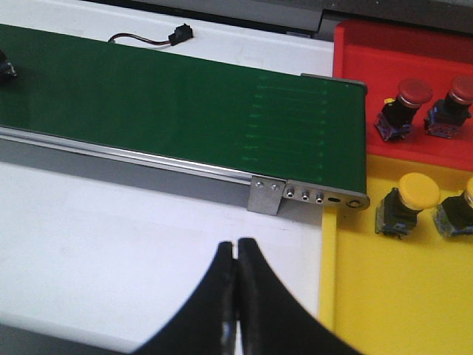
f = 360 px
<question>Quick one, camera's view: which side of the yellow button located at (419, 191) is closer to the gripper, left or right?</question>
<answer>left</answer>
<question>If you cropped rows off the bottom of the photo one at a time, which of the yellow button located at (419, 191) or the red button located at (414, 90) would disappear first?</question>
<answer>the yellow button</answer>
